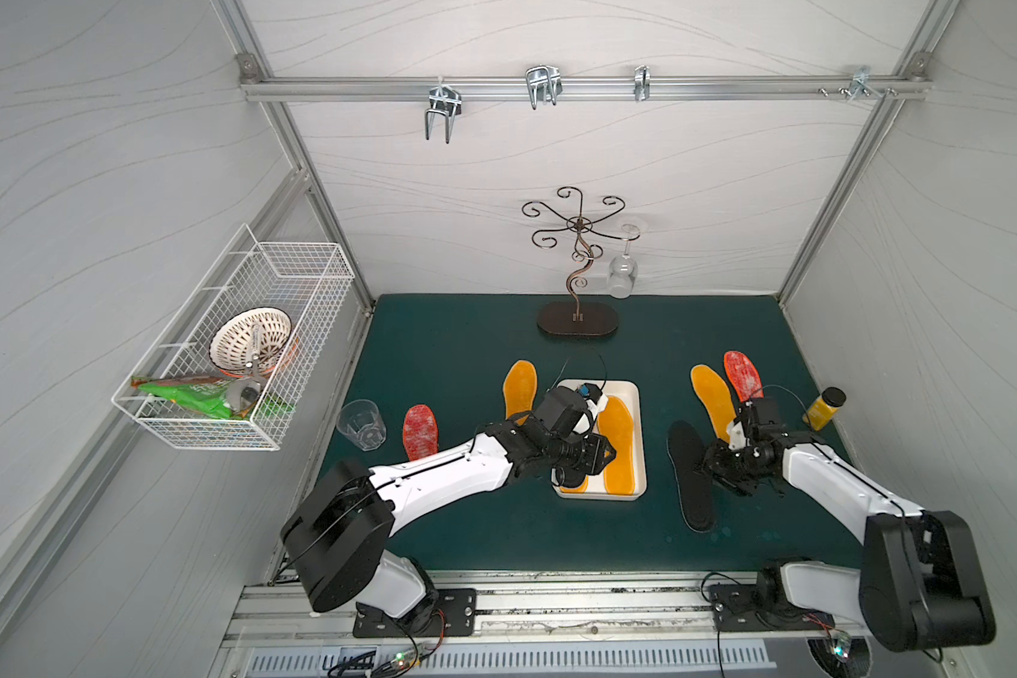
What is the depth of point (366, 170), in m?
0.974
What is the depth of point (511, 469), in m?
0.584
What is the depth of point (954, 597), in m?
0.428
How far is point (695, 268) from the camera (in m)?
1.207
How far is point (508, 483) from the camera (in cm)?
60.5
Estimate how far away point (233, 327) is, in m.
0.673
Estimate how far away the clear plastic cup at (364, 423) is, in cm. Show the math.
Edges: (342, 405), (385, 441)
Actual size ~ 12.2 cm
Apparent size = sqrt((385 - 342)**2 + (441 - 405)**2) = 56 px
Focal length ~ 440 px
Distance = focal length * actual size / apparent size = 440 * 12.2 / 56 = 95.9 cm
